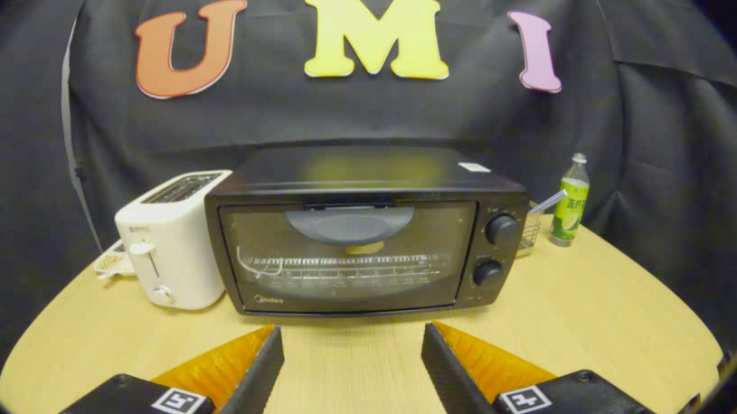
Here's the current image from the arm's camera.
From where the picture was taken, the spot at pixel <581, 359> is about 0.22 m away.
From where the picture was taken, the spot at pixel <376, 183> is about 0.25 m away.
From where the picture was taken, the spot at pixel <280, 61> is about 0.54 m away.
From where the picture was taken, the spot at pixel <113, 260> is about 0.36 m away.
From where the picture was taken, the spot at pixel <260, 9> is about 0.48 m away.
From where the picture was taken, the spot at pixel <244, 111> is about 0.56 m away.
